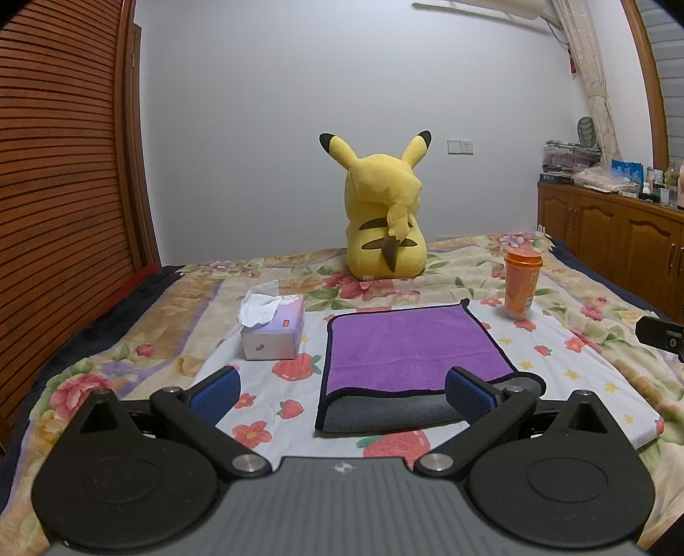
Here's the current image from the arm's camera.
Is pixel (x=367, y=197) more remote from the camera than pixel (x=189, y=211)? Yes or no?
No.
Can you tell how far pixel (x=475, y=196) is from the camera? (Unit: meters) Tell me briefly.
About 1.80 m.
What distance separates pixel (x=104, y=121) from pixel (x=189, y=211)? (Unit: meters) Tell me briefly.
That's roughly 1.16 m.
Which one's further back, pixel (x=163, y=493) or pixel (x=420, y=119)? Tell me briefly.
Pixel (x=420, y=119) is the farther one.
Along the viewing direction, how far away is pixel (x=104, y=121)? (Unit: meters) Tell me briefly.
0.62 m.
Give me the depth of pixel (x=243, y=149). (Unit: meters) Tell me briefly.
Estimated at 1.64 m.
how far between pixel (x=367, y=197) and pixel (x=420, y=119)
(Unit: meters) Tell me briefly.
I get 1.18 m.
